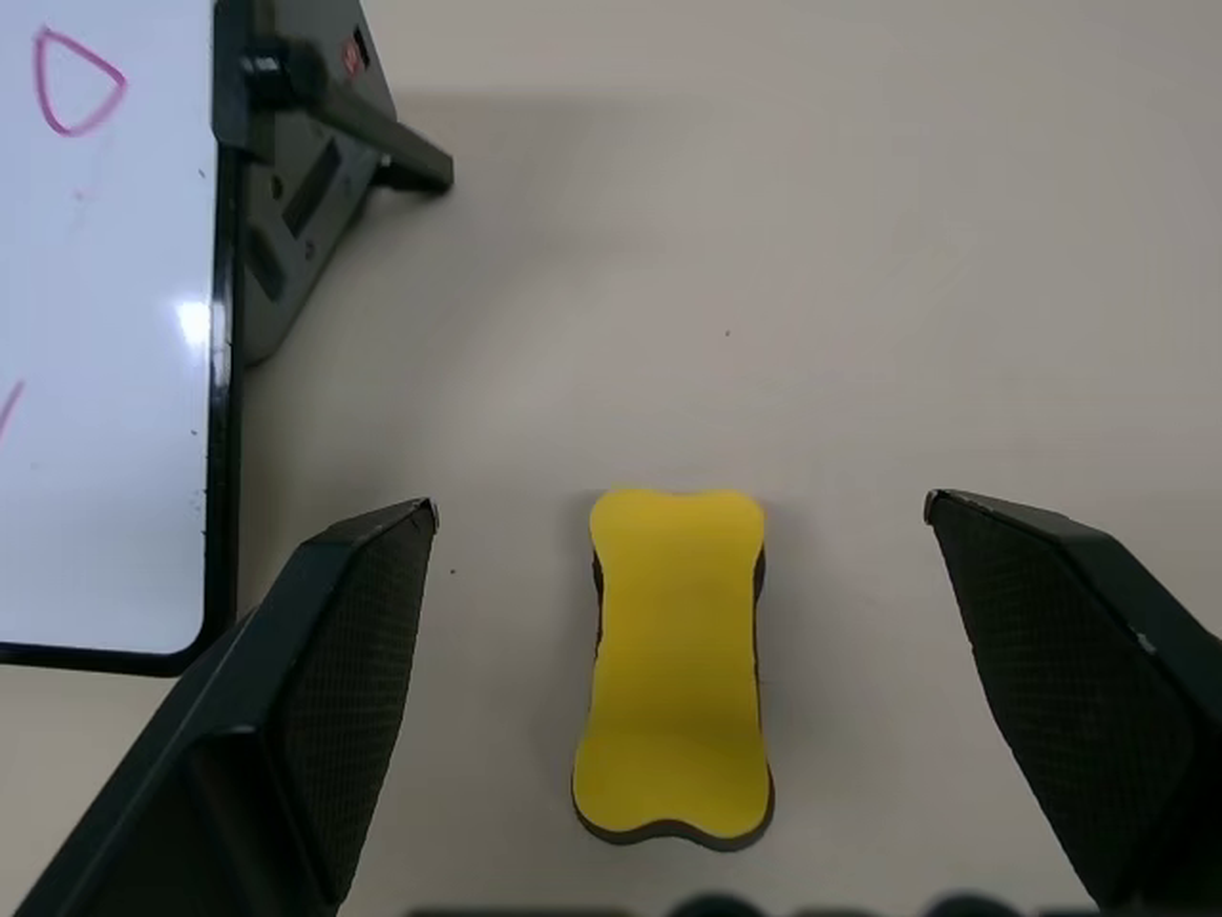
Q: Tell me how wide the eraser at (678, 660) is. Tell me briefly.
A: I'd put it at 3.3 centimetres.
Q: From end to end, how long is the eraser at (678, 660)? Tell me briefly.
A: close to 7.0 centimetres
